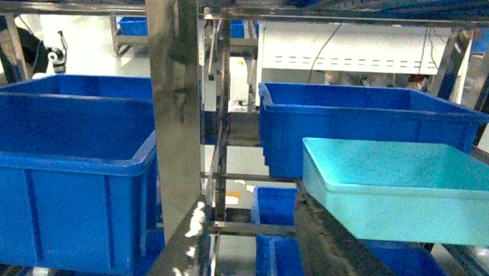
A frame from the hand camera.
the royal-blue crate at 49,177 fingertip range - 39 centimetres
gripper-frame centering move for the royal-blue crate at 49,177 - left 22 centimetres, then down 20 centimetres
